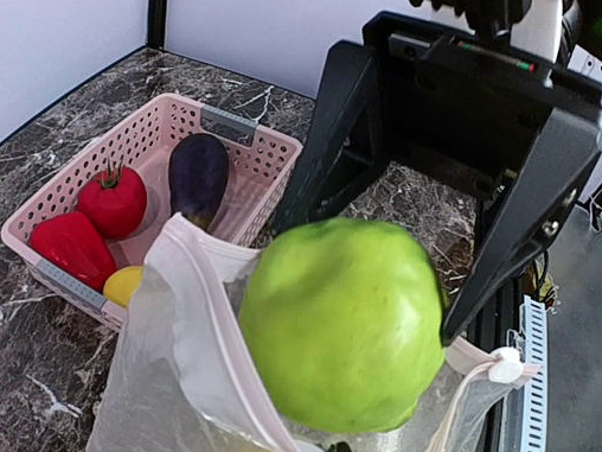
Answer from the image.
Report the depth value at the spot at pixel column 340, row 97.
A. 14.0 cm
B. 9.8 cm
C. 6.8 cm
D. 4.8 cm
A. 14.0 cm
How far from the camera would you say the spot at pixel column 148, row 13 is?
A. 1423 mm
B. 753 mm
B. 753 mm
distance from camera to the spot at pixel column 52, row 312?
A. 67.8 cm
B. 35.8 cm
B. 35.8 cm
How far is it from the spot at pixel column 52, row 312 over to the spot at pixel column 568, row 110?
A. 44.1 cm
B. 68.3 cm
A. 44.1 cm
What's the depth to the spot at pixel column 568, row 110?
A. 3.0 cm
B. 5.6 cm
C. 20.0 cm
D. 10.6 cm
D. 10.6 cm
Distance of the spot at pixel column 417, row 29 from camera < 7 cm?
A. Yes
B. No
B. No
